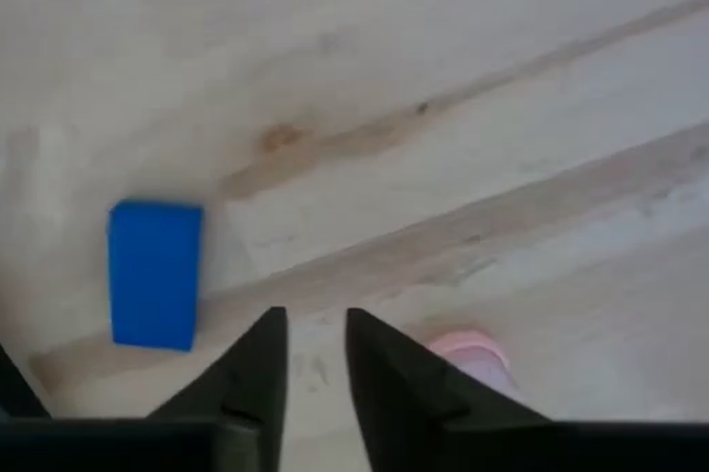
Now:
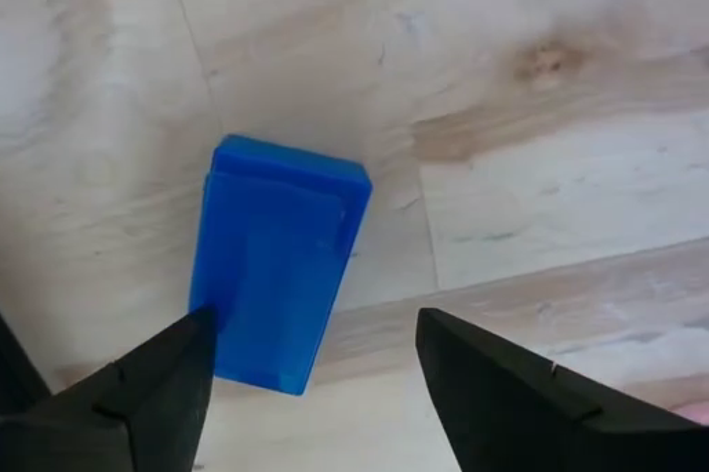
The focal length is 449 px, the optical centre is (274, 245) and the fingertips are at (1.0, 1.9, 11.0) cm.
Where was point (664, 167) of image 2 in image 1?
[364, 190]
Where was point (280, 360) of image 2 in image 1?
[169, 331]
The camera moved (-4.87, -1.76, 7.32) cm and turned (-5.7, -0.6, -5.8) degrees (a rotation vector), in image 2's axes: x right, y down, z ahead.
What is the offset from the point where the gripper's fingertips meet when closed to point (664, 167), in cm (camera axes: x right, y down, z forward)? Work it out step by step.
Match in image 1: (364, 190)
Lens distortion: small
Without the rotation = (364, 190) rotated by (5.7, 0.6, 5.8) degrees = (378, 154)
Shift in x = 378 - 664 = -286 px
Pixels from centre = 378 - 274 = 104 px
Depth = (focal length * move right - pixels from centre * move ahead) / shift = (449 * (-4.87) - 104 * 7.32) / (-286) = (-2186.63 - 761.28) / (-286) = -2947.91 / (-286) = 10.3 cm
Right of the camera: about 9.1 cm
Down from the camera: about -1.8 cm
Offset = (right, down, depth) - fingertips = (9.1, -1.8, 10.3) - (1.0, 1.9, 11.0) = (8.1, -3.7, -0.7) cm
If I closed now, would that point be between the fingertips? no
